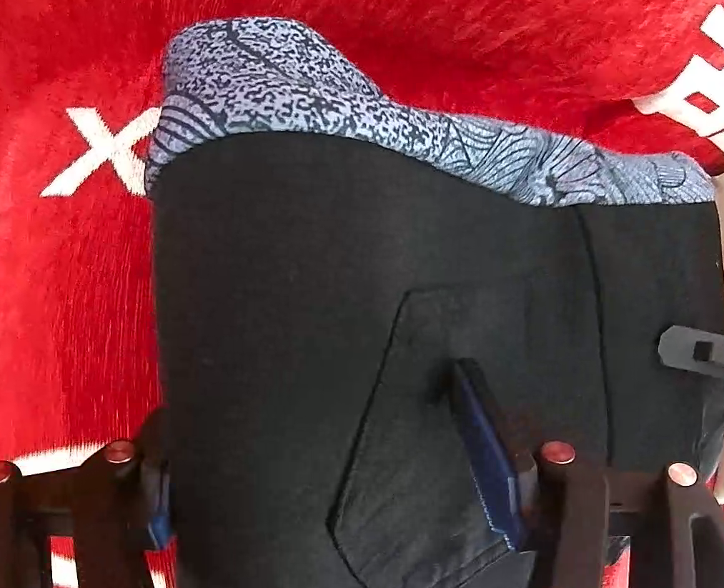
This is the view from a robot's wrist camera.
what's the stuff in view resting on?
It's resting on a fuzzy red blanket or similar cloth with white characters on it.
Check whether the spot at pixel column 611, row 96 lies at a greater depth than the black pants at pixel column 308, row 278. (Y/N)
Y
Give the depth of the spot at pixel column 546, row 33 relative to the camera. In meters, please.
0.188
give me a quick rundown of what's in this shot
A folded dark garment with a stitched pocket fills most of the view, with a blue-grey patterned fabric showing along its top edge. It's lying on a red textile with white lettering. Dark gripper fingers with blue pads reach in from the bottom.
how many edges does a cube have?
12 edges
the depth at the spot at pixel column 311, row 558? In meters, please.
0.084
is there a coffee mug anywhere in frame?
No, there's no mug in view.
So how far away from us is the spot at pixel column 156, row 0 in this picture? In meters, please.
0.146
